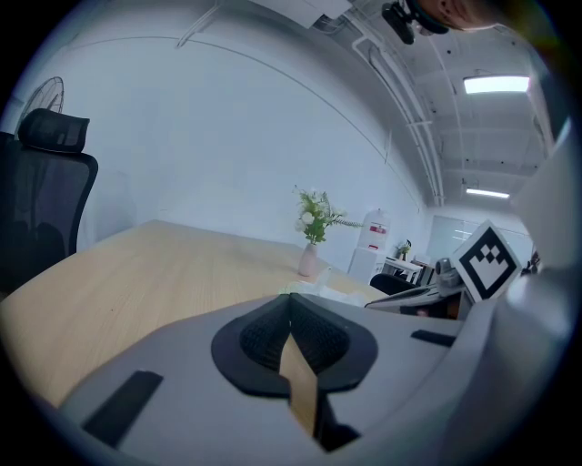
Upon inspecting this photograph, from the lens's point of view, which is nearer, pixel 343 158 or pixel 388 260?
pixel 343 158

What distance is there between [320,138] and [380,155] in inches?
44.16

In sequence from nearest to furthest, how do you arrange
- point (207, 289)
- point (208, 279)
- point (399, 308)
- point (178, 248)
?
point (399, 308) → point (207, 289) → point (208, 279) → point (178, 248)

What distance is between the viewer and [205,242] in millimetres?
544

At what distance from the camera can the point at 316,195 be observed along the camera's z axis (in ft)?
1.298

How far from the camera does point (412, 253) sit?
311.4 centimetres

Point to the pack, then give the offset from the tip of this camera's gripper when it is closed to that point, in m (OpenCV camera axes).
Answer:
(318, 290), offset (0.047, 0.063, 0.139)

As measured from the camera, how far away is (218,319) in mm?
67

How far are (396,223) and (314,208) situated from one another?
8.183 feet

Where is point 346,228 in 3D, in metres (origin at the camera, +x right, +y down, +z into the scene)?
(0.607, -0.016, 1.403)

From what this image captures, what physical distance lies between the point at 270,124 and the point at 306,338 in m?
1.130

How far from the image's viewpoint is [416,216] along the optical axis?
2.734m

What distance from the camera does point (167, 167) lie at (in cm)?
59.3

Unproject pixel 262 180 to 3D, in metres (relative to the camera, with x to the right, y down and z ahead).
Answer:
(-0.187, -0.336, 0.885)

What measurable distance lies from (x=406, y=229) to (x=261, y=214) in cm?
312.9

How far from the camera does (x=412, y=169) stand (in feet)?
7.419

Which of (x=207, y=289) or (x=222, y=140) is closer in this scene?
(x=207, y=289)

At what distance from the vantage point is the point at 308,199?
39.4cm
